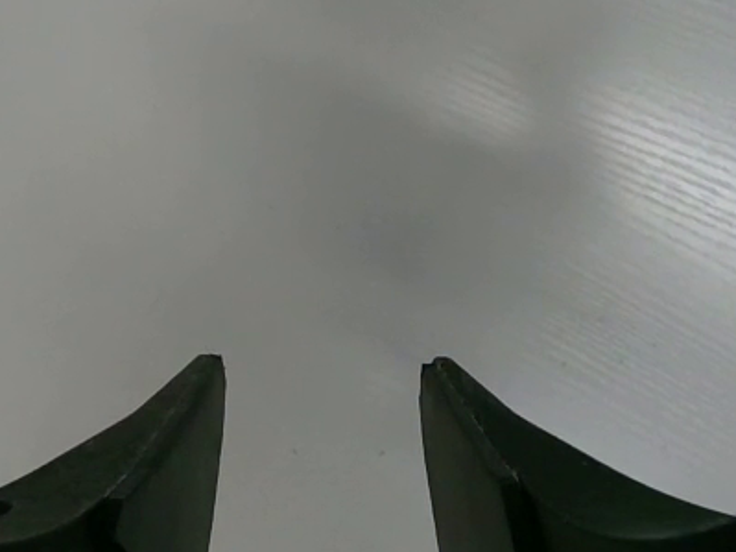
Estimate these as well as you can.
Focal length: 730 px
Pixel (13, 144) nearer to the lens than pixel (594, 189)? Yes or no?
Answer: No
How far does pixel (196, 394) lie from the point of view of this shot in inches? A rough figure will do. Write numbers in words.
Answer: Five inches
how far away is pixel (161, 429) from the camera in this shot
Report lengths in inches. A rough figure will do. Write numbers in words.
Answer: Four inches
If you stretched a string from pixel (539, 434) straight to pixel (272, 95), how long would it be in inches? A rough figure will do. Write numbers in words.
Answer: Nine inches
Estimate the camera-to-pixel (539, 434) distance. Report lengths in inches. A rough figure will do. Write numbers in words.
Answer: Four inches
